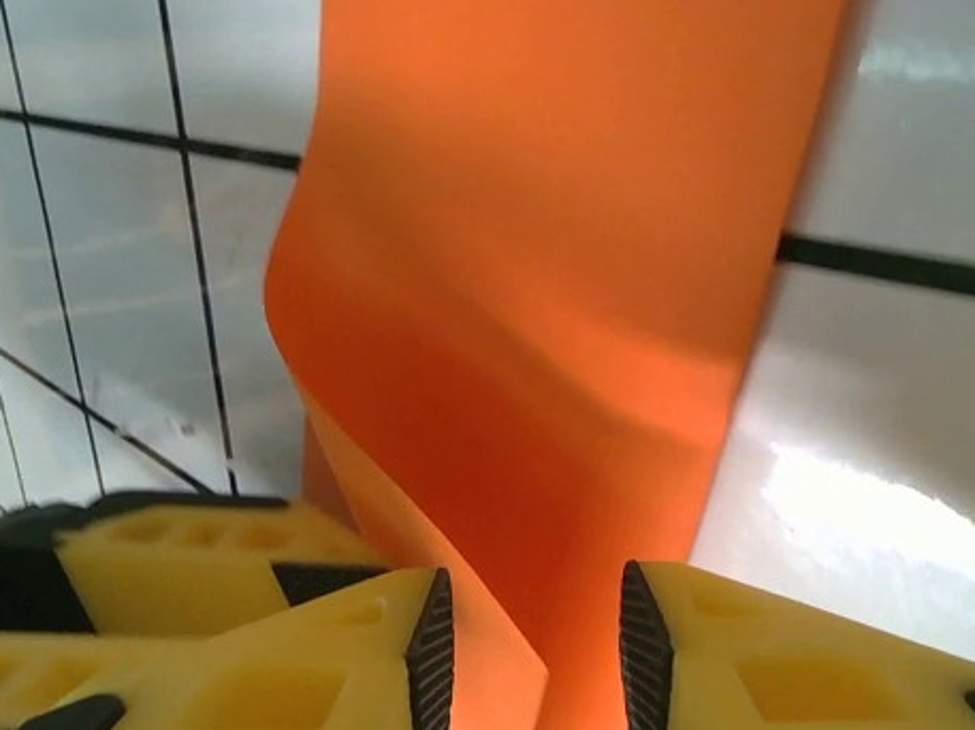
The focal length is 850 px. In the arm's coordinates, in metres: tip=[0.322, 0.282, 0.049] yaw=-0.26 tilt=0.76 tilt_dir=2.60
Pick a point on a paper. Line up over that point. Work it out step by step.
Paper: pixel (564, 159)
Where the gripper would land: (712, 484)
Error right in the picture ≈ -0.024 m
Error up in the picture ≈ 0.044 m
Picture right, in the arm's axes = (cos(yaw), sin(yaw)) = (cos(-0.26), sin(-0.26)) = (0.966, -0.257)
Picture up, in the arm's axes = (-sin(yaw), cos(yaw)) = (0.257, 0.966)
Move = error right × picture right + error up × picture up = -0.024 × (0.966, -0.257) + 0.044 × (0.257, 0.966) = (-0.012, 0.049) m
New position = tip + move = (0.322, 0.282) + (-0.012, 0.049) = (0.310, 0.331) m
Length of the move = √((-0.012)² + 0.049²) = 0.050 m
Lined up before moving (within 0.02 m)? 0.050 ≥ 0.02, so no
